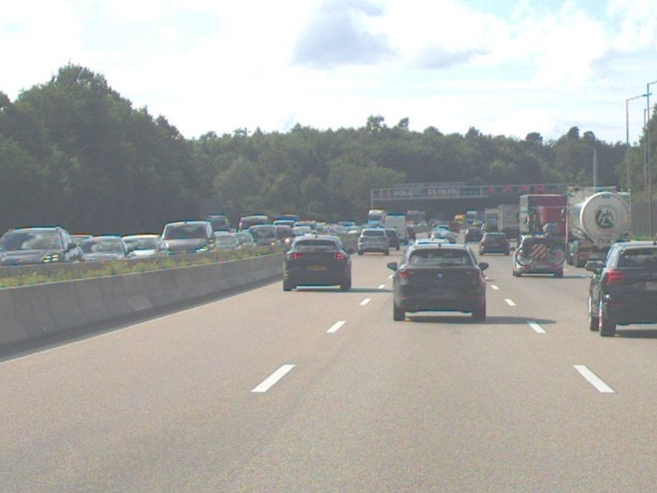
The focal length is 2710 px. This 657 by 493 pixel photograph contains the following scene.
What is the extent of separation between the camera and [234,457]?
1880cm

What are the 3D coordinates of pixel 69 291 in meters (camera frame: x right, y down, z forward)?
(-4.10, 0.70, 43.21)

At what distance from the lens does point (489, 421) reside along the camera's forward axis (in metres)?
22.7

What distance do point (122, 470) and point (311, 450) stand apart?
206cm

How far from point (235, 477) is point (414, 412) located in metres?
6.72

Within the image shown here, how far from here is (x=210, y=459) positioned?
1875 cm

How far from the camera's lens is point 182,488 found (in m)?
16.6

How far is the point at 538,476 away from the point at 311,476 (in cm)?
146

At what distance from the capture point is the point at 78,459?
1876cm

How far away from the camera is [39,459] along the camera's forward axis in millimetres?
18630

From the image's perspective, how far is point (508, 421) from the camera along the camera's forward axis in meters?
22.7

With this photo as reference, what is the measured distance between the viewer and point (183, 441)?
2043 centimetres

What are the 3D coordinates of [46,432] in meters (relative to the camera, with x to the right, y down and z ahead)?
(-2.20, 1.44, 21.21)

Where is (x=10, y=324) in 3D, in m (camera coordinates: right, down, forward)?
(-4.35, 1.06, 37.34)

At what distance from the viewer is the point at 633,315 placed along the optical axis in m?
41.9
